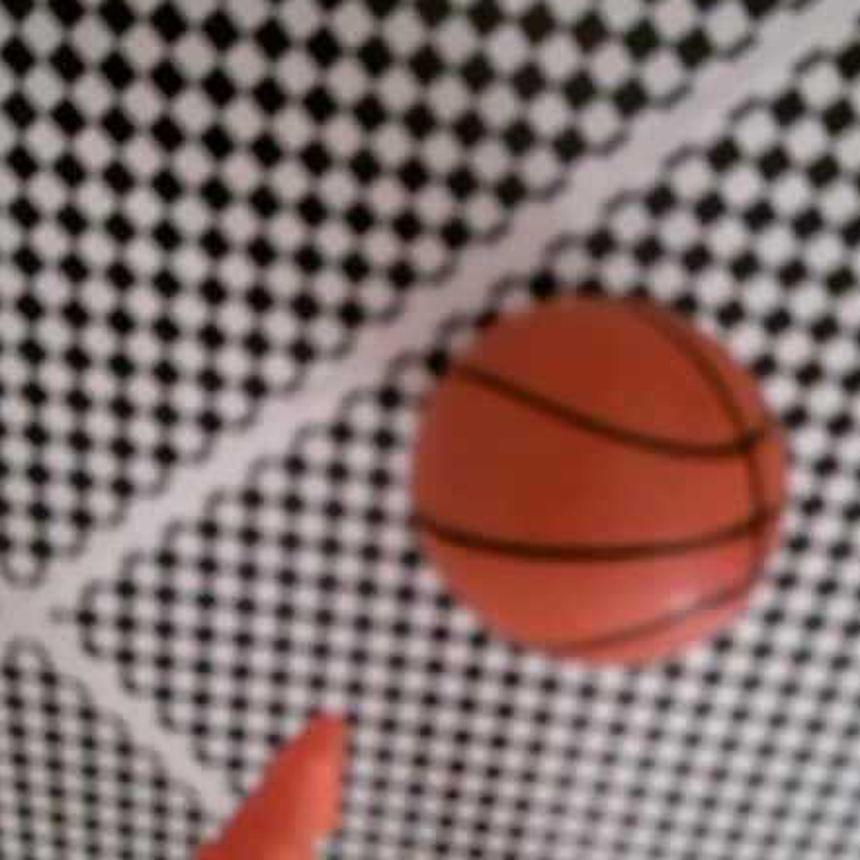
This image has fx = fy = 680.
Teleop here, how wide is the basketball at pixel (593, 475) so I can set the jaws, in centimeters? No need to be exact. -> 5 centimeters.
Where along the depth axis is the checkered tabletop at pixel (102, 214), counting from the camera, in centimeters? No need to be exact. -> 13 centimeters.
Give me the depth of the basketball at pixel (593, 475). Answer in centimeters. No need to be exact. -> 8 centimeters.
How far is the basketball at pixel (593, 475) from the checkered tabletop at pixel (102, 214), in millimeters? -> 105 millimeters.
